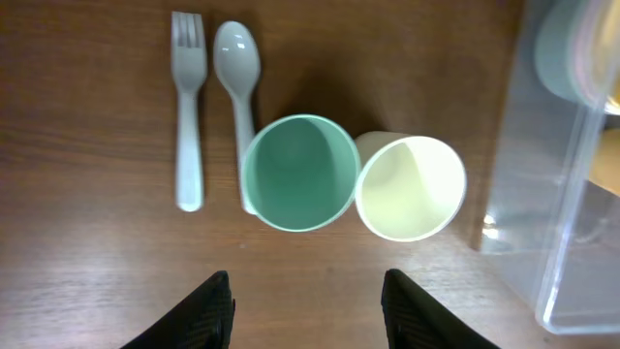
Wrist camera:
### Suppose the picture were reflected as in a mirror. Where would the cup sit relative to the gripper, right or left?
left

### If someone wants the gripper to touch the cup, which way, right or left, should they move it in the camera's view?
right

